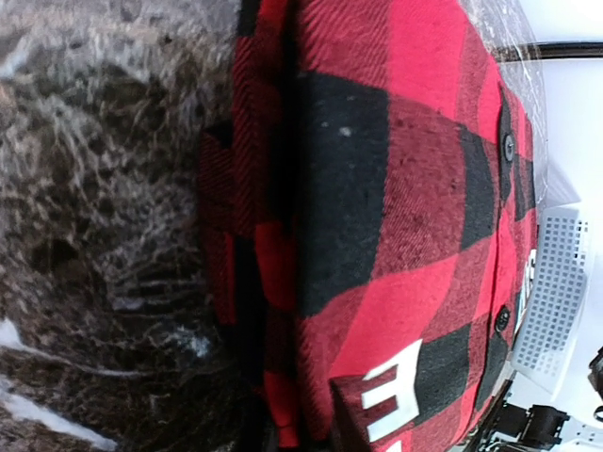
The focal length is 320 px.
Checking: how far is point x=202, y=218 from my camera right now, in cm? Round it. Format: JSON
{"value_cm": 7}

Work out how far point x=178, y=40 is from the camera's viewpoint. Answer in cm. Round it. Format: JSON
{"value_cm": 6}

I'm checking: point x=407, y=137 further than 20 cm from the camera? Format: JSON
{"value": false}

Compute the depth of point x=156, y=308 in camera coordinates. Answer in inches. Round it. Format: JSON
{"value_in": 3}

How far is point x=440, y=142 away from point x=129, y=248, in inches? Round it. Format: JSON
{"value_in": 3}

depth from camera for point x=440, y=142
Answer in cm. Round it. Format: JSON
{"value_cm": 8}

